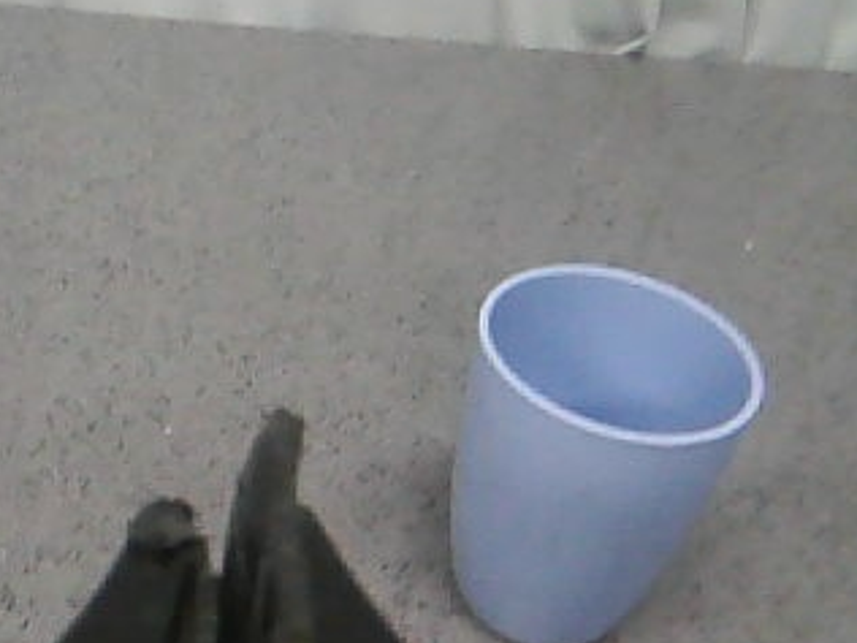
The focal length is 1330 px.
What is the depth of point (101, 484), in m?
0.454
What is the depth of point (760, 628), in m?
0.435
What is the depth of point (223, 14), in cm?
75.5
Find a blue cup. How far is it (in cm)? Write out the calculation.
Pixel: (614, 389)
Edge pixels: (476, 611), (663, 284)
Apparent size = √((663 − 476)² + (611 − 284)²) = 377 px
Actual size ≈ 11.6 cm
Depth = focal length × actual size ÷ apparent size = 1330 × 11.6 ÷ 377 = 40.9 cm
